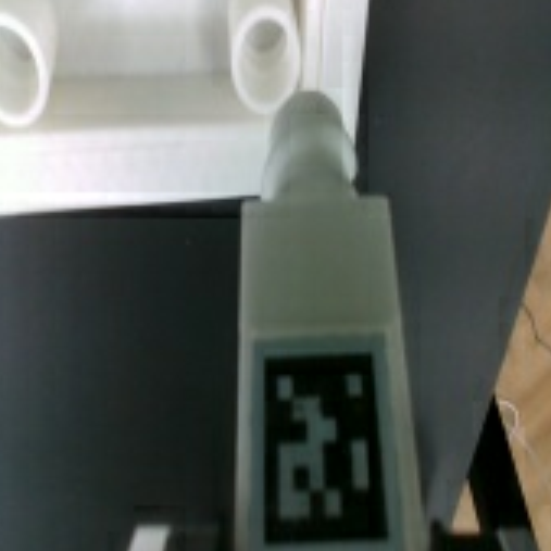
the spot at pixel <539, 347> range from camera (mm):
1642
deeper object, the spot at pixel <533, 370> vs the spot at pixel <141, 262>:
spot at pixel <533, 370>
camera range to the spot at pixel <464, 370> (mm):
404
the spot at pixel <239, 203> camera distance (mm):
314
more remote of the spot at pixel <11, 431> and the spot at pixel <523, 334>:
spot at pixel <523, 334>
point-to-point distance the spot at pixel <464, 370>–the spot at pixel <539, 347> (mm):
1427
